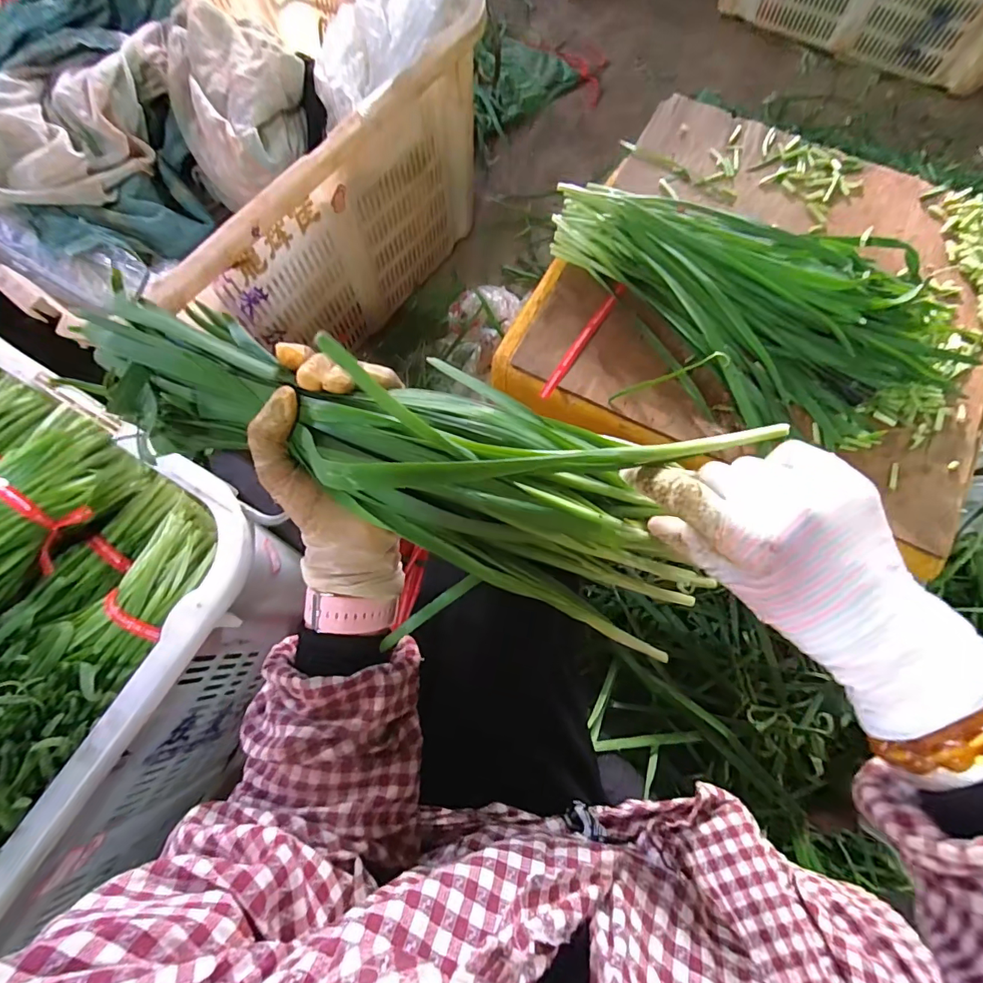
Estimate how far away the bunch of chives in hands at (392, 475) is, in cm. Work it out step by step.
Opposite edges: (109, 308), (776, 440)
Physical span ≈ 40.7 cm
Apparent span = √((776 - 109)² + (440 - 308)²) = 680 px
Focal length ≈ 470 px
Depth = focal length · physical span / apparent span = 470 · 40.7 / 680 = 28.1 cm
